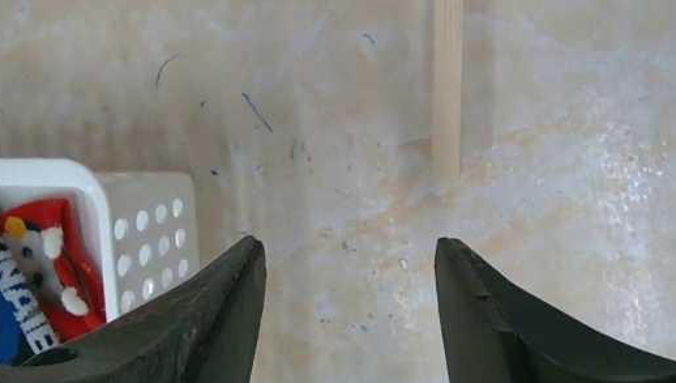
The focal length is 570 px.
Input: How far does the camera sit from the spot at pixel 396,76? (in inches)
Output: It's roughly 10.3 in from the lens.
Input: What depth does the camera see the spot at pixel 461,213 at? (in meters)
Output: Maybe 0.265 m.
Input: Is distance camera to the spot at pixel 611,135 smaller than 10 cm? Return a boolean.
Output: False
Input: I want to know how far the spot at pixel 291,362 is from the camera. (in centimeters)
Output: Approximately 29.8 cm.
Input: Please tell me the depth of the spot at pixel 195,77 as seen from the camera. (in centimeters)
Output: It's about 28.8 cm away.
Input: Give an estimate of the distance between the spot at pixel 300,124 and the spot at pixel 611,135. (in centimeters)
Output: I'd say 14.4 cm.
